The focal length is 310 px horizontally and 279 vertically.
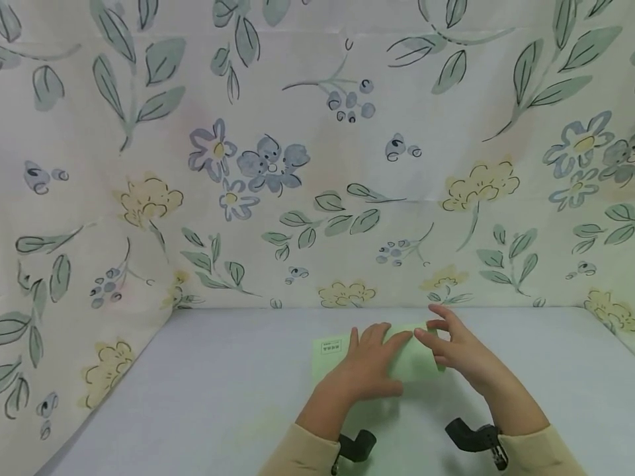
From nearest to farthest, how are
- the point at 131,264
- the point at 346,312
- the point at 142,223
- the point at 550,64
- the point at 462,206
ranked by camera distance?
the point at 550,64, the point at 462,206, the point at 142,223, the point at 131,264, the point at 346,312

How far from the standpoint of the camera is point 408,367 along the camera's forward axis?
48.5 cm

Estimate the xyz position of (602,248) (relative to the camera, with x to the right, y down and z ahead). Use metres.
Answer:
(0.583, 0.024, 0.563)

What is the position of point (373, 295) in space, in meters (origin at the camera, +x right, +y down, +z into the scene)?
(0.130, 0.150, 0.709)

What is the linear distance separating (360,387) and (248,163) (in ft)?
1.348

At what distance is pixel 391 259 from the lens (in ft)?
2.062

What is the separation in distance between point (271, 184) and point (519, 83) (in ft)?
1.374

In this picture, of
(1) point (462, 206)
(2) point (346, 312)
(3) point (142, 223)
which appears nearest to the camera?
(1) point (462, 206)

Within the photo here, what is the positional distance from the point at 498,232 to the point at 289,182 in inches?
16.13

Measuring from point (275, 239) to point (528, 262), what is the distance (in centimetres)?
52.8

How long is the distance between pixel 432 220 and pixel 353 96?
27.6 centimetres

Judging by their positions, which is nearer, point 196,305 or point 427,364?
point 427,364

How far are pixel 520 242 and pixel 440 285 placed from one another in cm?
19.4

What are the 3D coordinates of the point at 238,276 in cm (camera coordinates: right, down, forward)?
(-16.7, 9.2, 69.4)

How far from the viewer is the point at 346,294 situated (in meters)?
0.718

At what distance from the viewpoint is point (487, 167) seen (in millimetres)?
492

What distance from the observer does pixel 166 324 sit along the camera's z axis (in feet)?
2.447

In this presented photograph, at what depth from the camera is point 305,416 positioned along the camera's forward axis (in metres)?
0.397

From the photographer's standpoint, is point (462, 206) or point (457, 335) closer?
point (457, 335)

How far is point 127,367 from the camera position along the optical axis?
634 mm

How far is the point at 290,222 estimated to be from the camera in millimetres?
595

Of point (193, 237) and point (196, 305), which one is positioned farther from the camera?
point (196, 305)

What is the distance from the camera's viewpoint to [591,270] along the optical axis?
0.596m
